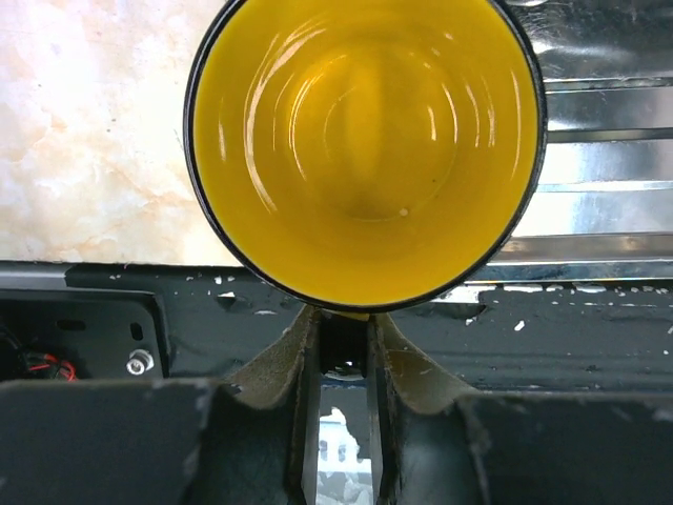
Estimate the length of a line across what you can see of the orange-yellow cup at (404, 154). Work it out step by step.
Actual size ≈ 9.0 cm
Endpoints: (194, 154), (537, 154)
Size in the image = 537 − 194 = 343 px
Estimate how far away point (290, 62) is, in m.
0.13
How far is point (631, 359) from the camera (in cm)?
21.5
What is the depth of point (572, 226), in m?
0.19
